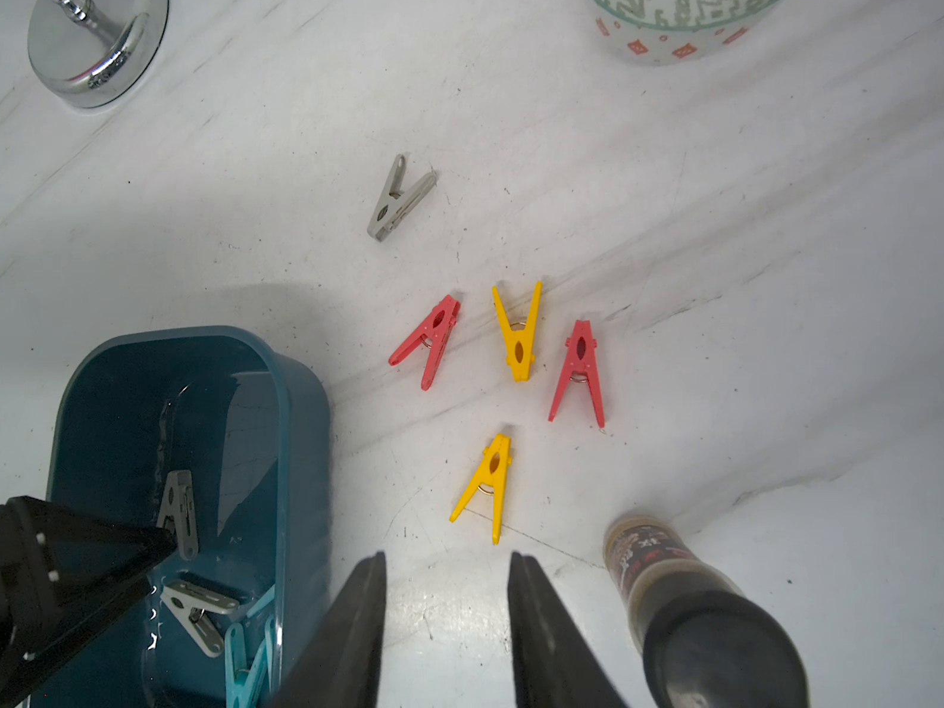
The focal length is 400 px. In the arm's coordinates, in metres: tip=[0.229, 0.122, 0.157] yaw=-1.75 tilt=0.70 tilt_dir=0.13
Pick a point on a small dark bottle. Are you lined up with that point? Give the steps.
Small dark bottle: at (658, 568)
Spot straight below the gripper: (513, 495)
Offset right in the picture ≈ 0.060 m
Offset up in the picture ≈ -0.012 m
Picture right, in the arm's axes = (cos(yaw), sin(yaw)) = (cos(-1.75), sin(-1.75)) = (-0.178, -0.984)
Picture up, in the arm's axes = (-sin(yaw), cos(yaw)) = (0.984, -0.178)
Move = offset right · picture right + offset up · picture up = 0.060 · (-0.178, -0.984) + (-0.012) · (0.984, -0.178) = (-0.022, -0.057) m
Target = tip + move = (0.229, 0.122) + (-0.022, -0.057) = (0.207, 0.065) m
Length of the move = √((-0.022)² + (-0.057)²) = 0.061 m
Lined up (within 0.02 m)? 0.061 ≥ 0.02, so no
